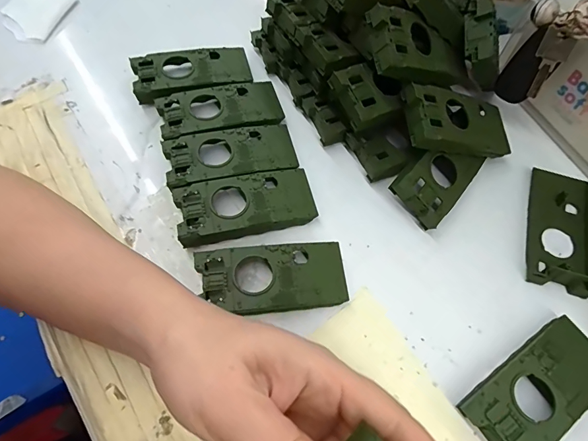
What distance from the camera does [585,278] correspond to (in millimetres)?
274

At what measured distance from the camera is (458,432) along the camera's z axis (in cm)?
24.2

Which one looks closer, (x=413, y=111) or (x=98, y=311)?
(x=98, y=311)

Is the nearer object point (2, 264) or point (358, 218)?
point (2, 264)

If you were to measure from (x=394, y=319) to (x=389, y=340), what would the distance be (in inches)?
0.64

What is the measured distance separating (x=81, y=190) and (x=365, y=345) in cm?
25.0

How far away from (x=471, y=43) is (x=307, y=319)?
0.801 feet

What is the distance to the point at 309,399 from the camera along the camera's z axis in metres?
0.16

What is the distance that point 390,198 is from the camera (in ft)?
1.04

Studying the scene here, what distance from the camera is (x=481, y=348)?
0.27m

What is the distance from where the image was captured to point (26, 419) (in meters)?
0.47

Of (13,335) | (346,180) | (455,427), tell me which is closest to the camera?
(455,427)

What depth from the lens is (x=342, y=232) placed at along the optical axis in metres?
0.30

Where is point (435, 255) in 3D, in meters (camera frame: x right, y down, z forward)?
(0.110, 0.027, 0.297)

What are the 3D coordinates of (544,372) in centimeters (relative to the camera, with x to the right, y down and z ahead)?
(16.1, 9.7, 24.3)

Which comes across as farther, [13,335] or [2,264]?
[13,335]

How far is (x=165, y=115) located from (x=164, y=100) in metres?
0.01

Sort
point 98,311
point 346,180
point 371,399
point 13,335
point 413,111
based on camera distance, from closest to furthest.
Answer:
point 371,399 < point 98,311 < point 413,111 < point 346,180 < point 13,335

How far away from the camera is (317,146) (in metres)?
0.33

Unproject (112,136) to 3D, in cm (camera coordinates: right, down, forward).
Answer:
(-15.8, -7.3, 33.0)

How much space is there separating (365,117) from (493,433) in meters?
0.22

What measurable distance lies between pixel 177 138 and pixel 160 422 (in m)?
0.21

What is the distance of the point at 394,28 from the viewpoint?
269 millimetres
